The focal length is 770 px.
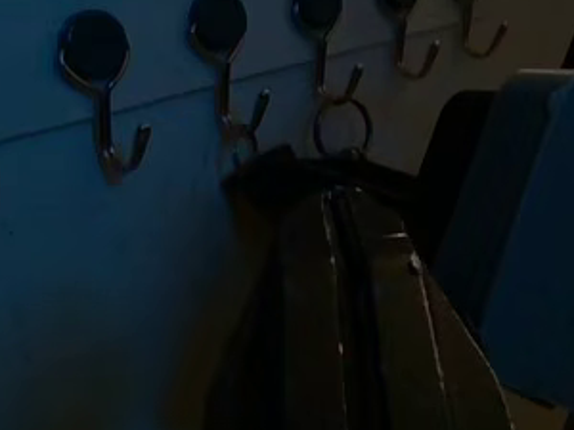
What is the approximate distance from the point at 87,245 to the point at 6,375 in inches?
1.48

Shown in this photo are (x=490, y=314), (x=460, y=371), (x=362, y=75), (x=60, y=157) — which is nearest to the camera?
(x=460, y=371)

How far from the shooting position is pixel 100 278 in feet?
0.692

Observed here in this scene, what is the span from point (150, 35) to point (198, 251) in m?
0.066

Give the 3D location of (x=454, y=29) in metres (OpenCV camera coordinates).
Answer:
(0.067, -0.074, 0.300)

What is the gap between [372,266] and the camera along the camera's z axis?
0.087 metres

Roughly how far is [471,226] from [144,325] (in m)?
0.122

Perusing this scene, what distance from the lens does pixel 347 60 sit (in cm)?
26.3

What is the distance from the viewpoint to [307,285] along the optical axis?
0.086 metres

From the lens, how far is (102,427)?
0.219 metres

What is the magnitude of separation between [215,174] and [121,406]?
7.1cm

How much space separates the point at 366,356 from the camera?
0.078 m

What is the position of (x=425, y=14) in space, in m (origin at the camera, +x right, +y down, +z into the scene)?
(0.053, -0.077, 0.287)

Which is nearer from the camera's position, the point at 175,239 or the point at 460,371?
the point at 460,371

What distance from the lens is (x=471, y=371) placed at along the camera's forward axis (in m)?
0.078

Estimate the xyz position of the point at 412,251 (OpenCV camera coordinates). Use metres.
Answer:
(0.015, 0.004, 0.091)

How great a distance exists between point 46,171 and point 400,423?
14.4cm

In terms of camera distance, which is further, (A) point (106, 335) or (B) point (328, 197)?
(A) point (106, 335)

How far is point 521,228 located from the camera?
0.398 feet

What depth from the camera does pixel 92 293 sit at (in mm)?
210

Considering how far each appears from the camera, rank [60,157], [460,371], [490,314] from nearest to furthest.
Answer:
[460,371] → [490,314] → [60,157]

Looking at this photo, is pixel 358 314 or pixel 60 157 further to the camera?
pixel 60 157

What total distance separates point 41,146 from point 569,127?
0.128 metres
